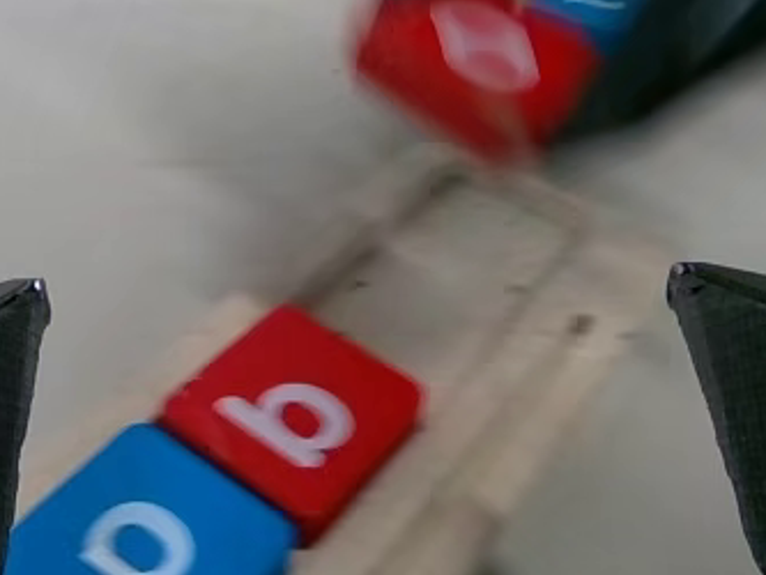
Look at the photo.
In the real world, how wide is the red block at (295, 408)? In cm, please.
3 centimetres
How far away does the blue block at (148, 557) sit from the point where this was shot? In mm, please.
120 millimetres
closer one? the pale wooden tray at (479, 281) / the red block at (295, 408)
the red block
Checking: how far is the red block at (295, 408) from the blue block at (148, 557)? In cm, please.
3 centimetres
